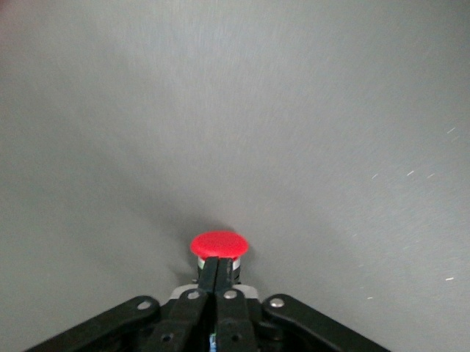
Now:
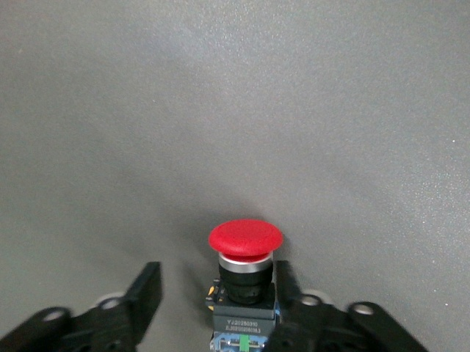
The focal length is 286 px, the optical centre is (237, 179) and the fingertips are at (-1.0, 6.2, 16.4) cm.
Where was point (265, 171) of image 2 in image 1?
[236, 193]
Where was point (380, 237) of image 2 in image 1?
[322, 246]
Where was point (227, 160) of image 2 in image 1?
[206, 184]
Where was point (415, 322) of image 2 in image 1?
[348, 312]
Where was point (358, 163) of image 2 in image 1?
[306, 190]
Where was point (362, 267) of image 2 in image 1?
[308, 269]
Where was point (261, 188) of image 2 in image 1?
[232, 205]
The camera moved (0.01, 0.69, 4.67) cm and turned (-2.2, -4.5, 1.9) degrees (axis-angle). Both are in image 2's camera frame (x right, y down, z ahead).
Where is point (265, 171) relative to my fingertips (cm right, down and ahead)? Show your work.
Match in image 1: (236, 193)
Lens distortion: small
Without the rotation = (236, 193) rotated by (2.2, 4.5, -1.9) degrees = (259, 182)
Parallax in y = 182 - 171 = 11 px
Pixels from centre = 182 - 179 = 3 px
Depth = (focal length * move down - pixels from centre * move ahead) / parallax = (286 * 0.69 - 3 * 4.67) / 11 = (197.34 - 14.01) / 11 = 183.33 / 11 = 16.7 cm
Right of the camera = (x - centre x) * depth / focal length = (265 - 237) * 16.7 / 286 = 1.6 cm
Down from the camera = (y - centre y) * depth / focal length = (171 - 179) * 16.7 / 286 = -0.5 cm
Offset = (right, down, depth) - fingertips = (1.6, -0.5, 16.7) - (-1.0, 6.2, 16.4) = (2.6, -6.7, 0.3) cm
Is that point where the fingertips would close? no
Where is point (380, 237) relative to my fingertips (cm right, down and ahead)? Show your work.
Match in image 1: (322, 246)
Lens distortion: small
Without the rotation = (322, 246) rotated by (2.2, 4.5, -1.9) degrees = (348, 233)
Parallax in x = 348 - 380 = -32 px
Pixels from centre = 348 - 237 = 111 px
Depth = (focal length * move right - pixels from centre * move ahead) / parallax = (286 * 0.01 - 111 * 4.67) / (-32) = (2.86 - 518.37) / (-32) = -515.51 / (-32) = 16.1 cm
Right of the camera ≈ 8.2 cm
Down from the camera ≈ 3.3 cm
Offset = (right, down, depth) - fingertips = (8.2, 3.3, 16.1) - (-1.0, 6.2, 16.4) = (9.2, -2.9, -0.3) cm
Is that point where the fingertips would close? no
